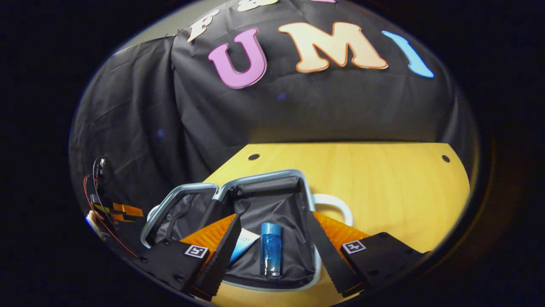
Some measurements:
Judging from the image, how far is the white tube seen at (x=243, y=245) from the table seen at (x=383, y=187)? Tell me briefly.

~15.6 in

Estimate the distance between the camera and the table seen at (x=383, y=187). Answer in a sentence.

The depth is 10.9 in.

Let me check the distance from pixel (x=353, y=105) to the blue bottle seen at (x=271, y=249). Tell me briefly.

Roughly 22.5 in.

